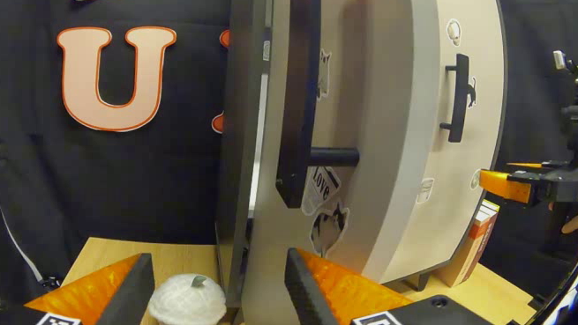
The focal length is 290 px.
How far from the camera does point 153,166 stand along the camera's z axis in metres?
0.678

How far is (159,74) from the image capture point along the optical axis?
22.82 inches

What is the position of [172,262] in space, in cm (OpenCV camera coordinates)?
(-31.7, 34.6, 72.7)

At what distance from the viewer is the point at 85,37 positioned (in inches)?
18.36

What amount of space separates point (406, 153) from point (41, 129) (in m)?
0.793

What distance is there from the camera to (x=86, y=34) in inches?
18.33

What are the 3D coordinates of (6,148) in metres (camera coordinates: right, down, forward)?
(-0.727, -0.009, 0.462)

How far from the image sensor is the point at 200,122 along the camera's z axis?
0.673 m

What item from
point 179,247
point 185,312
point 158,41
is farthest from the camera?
point 179,247

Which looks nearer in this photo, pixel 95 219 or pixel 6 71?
pixel 6 71

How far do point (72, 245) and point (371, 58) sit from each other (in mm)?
999

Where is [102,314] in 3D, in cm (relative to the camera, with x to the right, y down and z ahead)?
(-6.2, 6.9, 7.4)

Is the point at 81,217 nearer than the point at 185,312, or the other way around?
the point at 185,312

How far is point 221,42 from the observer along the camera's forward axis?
602 mm

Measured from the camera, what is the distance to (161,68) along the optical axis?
1.884 feet

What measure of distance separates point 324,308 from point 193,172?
685 mm

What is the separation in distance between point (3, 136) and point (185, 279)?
0.632 meters

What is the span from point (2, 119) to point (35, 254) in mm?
515

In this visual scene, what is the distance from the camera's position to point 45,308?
63 mm

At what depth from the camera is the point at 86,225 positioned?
683 millimetres

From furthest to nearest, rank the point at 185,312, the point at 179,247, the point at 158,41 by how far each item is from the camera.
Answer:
1. the point at 179,247
2. the point at 158,41
3. the point at 185,312

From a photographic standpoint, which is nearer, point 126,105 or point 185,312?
point 185,312

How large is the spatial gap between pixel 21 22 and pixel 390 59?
2.639 feet
